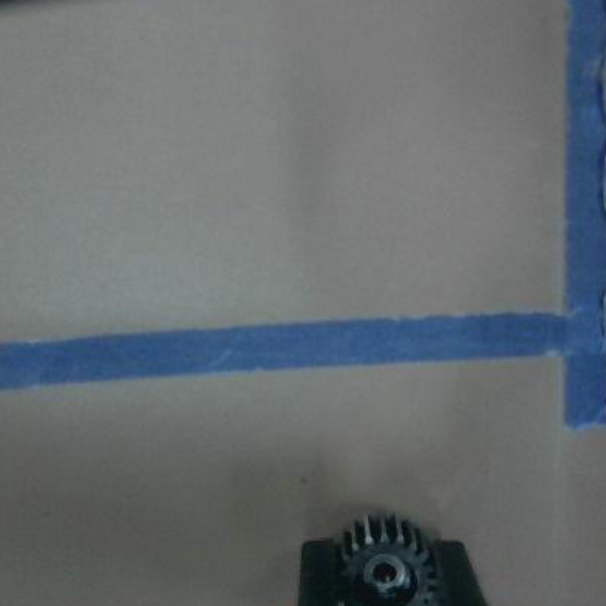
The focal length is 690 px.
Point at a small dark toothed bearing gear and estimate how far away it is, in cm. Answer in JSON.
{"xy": [389, 580], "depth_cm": 14.3}
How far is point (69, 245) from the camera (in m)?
0.145
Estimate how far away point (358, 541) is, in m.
0.151
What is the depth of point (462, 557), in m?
0.145
